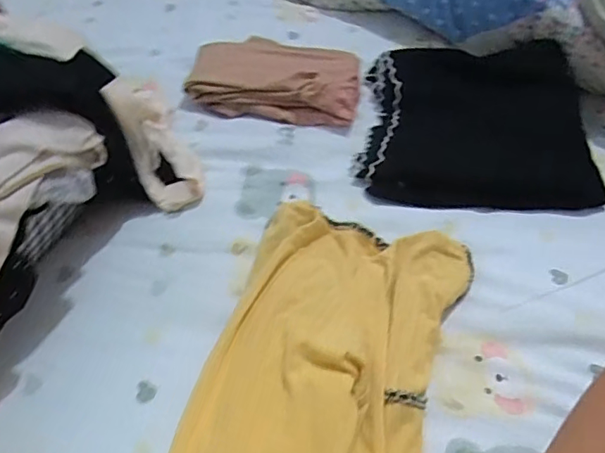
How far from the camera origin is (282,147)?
69.3 cm

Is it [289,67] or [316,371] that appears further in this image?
[289,67]

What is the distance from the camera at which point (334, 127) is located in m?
0.714

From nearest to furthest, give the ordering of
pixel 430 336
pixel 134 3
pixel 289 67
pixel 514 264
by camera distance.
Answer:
pixel 430 336 → pixel 514 264 → pixel 289 67 → pixel 134 3

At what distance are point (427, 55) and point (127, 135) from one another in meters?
0.448

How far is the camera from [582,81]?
725 millimetres

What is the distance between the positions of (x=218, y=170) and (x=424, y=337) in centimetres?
33.3

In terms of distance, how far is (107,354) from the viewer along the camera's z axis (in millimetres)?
497

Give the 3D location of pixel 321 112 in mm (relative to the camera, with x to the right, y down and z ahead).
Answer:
(26, -157, 712)

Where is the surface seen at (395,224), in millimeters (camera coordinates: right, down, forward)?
(112, -2, 623)

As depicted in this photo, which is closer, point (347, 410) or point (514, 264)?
point (347, 410)

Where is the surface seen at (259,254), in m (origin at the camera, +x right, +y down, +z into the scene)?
(-0.046, 0.031, 0.554)

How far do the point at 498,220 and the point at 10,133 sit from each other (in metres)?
0.525

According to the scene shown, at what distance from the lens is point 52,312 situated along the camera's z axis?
519 mm

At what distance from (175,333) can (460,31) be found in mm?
632

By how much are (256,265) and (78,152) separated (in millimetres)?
206

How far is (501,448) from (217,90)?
0.559 m

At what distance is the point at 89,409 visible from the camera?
1.515ft

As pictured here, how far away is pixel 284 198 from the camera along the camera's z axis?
2.114ft

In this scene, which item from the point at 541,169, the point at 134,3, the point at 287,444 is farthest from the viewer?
the point at 134,3

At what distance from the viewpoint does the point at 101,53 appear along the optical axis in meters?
0.866

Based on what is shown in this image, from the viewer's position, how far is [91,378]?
0.481 metres
